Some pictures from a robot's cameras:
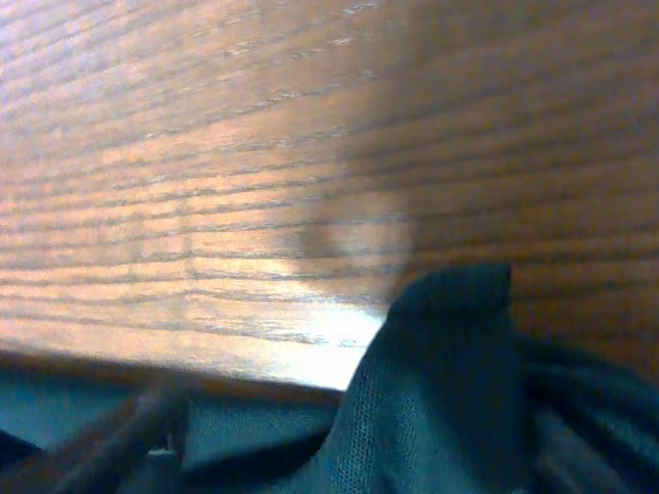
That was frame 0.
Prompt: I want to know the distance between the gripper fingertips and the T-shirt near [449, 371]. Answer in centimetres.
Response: 2.3 cm.

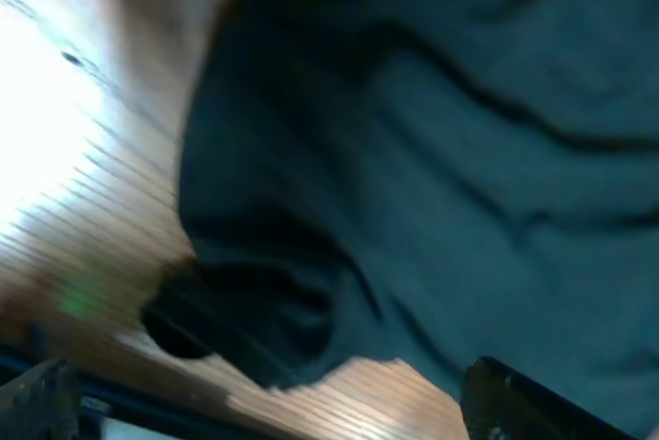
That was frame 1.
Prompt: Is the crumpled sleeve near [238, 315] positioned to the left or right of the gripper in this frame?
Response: Left.

